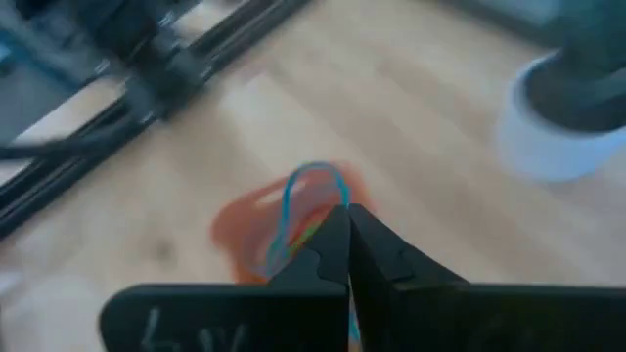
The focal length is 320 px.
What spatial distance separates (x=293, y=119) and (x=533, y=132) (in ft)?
0.857

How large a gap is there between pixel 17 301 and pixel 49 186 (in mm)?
150

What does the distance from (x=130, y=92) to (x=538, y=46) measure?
52.2 centimetres

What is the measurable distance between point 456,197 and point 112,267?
0.397 meters

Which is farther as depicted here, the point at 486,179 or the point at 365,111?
the point at 365,111

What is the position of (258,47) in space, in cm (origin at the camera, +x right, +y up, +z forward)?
(-8.3, 20.0, 49.8)

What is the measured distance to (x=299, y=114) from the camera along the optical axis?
1.375ft

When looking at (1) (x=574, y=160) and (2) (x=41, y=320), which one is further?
(2) (x=41, y=320)

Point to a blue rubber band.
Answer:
(297,199)

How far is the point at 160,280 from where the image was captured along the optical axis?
354mm

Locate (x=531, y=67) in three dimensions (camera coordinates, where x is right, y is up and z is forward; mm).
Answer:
(203, 99, 291)

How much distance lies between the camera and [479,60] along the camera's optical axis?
39.4 centimetres

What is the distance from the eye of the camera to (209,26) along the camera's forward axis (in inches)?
19.86

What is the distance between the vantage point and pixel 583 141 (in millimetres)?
250

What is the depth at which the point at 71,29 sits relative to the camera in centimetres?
34.3

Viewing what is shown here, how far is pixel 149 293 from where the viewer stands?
0.034m

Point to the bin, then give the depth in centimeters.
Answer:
(264, 230), 35.0 centimeters

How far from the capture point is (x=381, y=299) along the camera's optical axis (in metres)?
0.065

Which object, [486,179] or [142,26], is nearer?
[486,179]
